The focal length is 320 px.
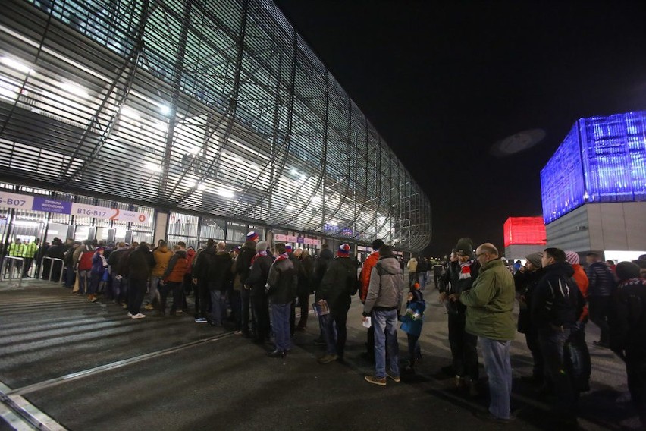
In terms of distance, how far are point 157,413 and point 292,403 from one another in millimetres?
1414

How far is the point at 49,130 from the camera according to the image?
29.9 feet

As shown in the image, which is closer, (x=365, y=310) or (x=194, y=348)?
(x=365, y=310)

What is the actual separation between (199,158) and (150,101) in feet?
9.58

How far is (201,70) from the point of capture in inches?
487

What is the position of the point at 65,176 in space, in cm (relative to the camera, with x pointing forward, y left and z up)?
(1036, 841, 128)

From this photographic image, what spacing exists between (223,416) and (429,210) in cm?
7328

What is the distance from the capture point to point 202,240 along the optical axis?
644 inches

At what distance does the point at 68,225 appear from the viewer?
14.8 metres

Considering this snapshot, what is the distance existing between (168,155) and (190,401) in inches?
419

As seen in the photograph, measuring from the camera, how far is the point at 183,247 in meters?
8.54

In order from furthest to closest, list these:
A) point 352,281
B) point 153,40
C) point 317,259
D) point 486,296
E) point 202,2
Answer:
1. point 202,2
2. point 153,40
3. point 317,259
4. point 352,281
5. point 486,296

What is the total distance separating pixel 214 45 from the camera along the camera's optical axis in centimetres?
1303

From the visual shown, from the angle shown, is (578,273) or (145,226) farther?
(145,226)

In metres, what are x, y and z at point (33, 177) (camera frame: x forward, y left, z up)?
(9.98, 9.11, 1.18)

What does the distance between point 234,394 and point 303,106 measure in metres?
18.6

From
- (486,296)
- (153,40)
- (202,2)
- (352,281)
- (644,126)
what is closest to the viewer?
(486,296)

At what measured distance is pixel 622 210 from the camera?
33.1 m

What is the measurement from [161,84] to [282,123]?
7291 mm

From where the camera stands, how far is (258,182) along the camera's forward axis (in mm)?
16781

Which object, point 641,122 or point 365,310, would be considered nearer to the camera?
point 365,310

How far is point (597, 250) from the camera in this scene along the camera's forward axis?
34.3m

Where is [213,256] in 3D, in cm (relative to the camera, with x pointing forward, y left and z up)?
(734, 254, -96)
